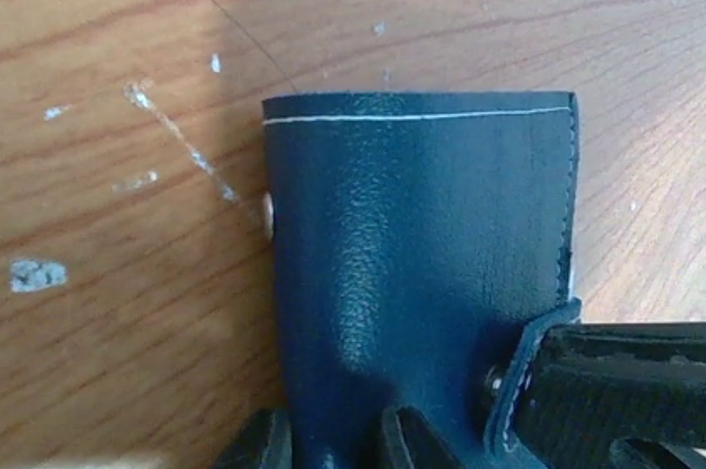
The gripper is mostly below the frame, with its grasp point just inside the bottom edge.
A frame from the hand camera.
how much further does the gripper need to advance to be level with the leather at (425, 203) ~13 millimetres
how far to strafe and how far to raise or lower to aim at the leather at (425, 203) 13 millimetres right; 34 millimetres up
